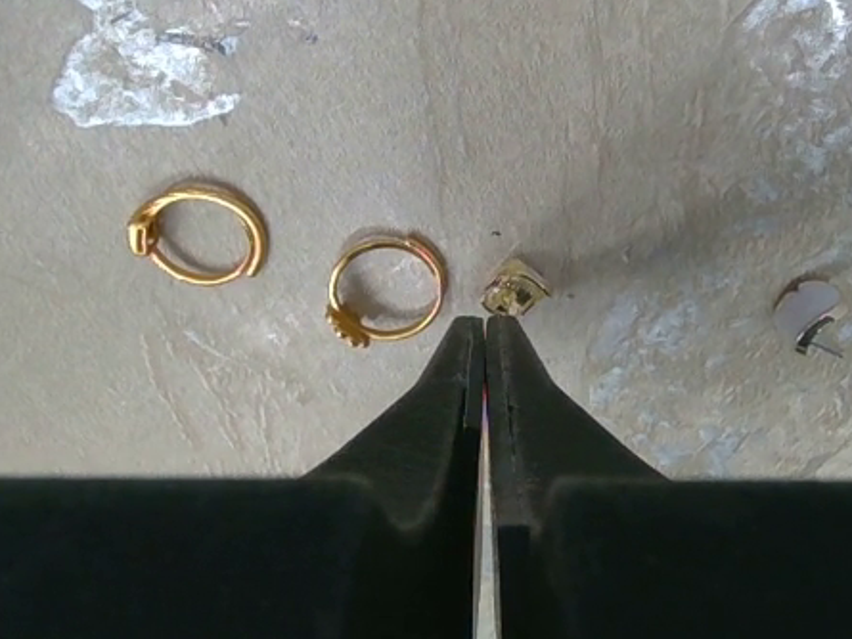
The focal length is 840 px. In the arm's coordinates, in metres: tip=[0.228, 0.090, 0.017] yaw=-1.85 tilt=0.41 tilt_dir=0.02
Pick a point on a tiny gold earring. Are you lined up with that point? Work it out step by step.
Tiny gold earring: pixel (515, 287)
Where the gripper would land: (493, 298)
Offset right in the picture ≈ 0.005 m
Offset up in the picture ≈ 0.005 m
Picture right, in the arm's axes = (cos(yaw), sin(yaw)) = (cos(-1.85), sin(-1.85)) = (-0.276, -0.961)
Picture up, in the arm's axes = (-sin(yaw), cos(yaw)) = (0.961, -0.276)
Move = offset right × picture right + offset up × picture up = 0.005 × (-0.276, -0.961) + 0.005 × (0.961, -0.276) = (0.003, -0.006) m
Goal = tip + move = (0.228, 0.090) + (0.003, -0.006) = (0.231, 0.084) m
Length of the move = √(0.003² + (-0.006)²) = 0.007 m
Lined up (within 0.02 m)? 0.007 < 0.02, so yes
